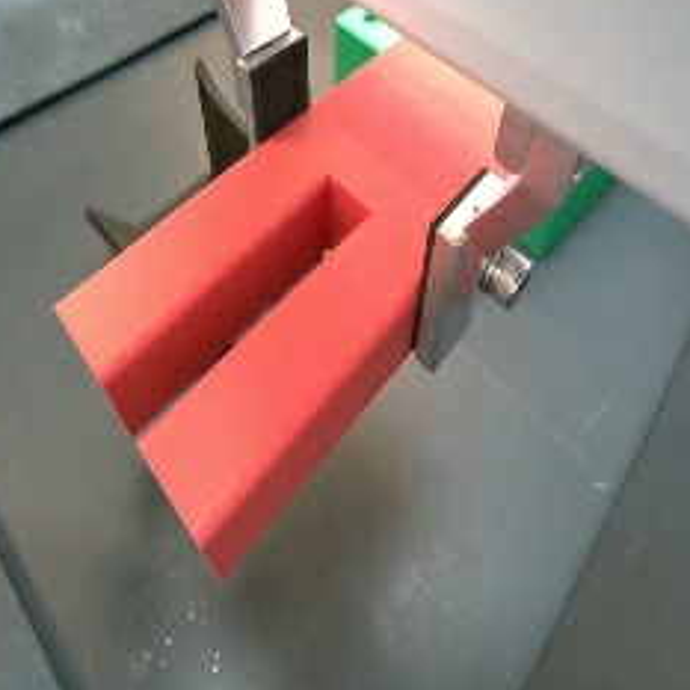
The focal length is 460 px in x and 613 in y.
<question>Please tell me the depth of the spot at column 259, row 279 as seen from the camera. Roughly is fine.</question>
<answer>6 in</answer>
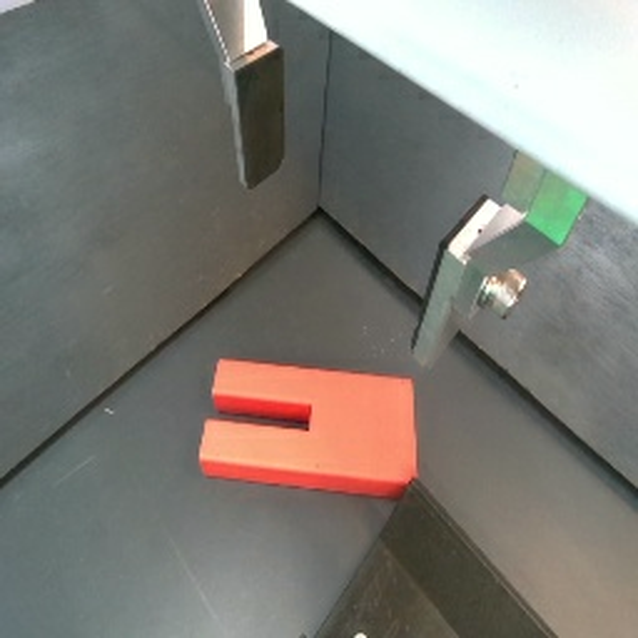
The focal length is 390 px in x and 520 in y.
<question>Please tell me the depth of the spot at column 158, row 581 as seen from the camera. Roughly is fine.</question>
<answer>10 in</answer>
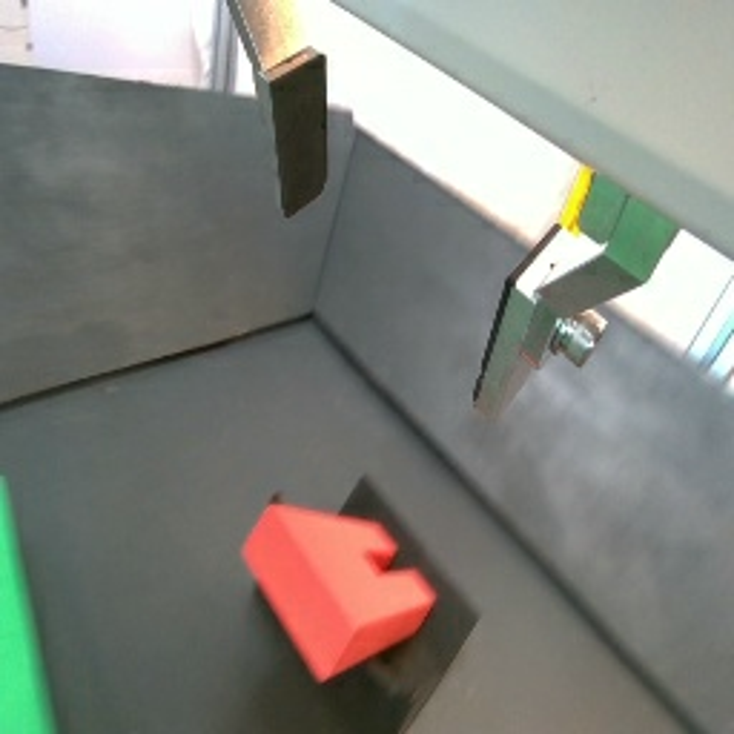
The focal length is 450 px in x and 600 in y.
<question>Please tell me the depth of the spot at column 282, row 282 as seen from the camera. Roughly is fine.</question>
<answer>21 in</answer>
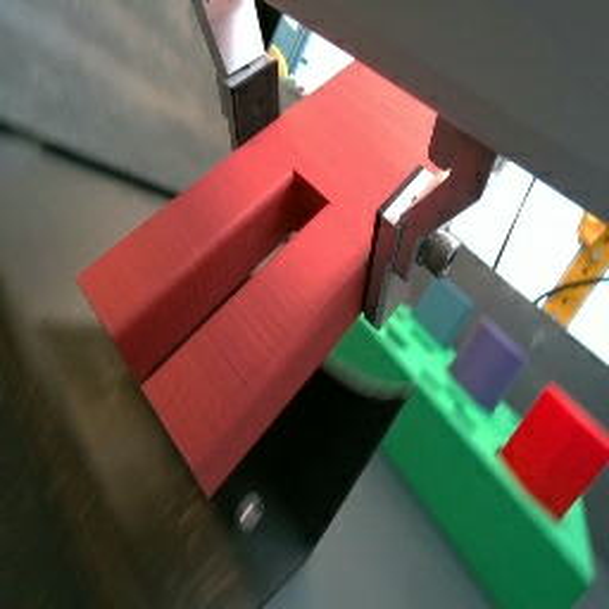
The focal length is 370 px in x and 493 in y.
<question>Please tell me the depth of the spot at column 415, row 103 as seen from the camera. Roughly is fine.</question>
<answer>6 in</answer>
